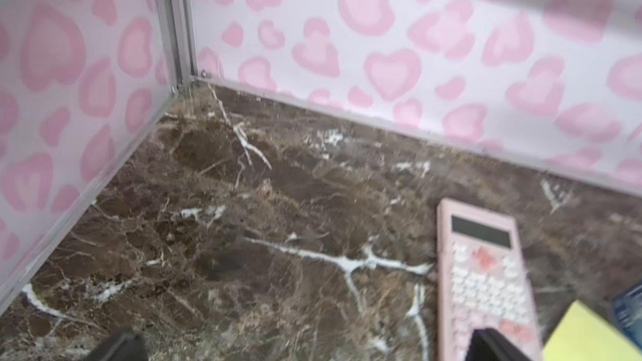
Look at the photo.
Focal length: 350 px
jaw tip to the pink calculator located at [485, 292] distance - 27.5 cm.
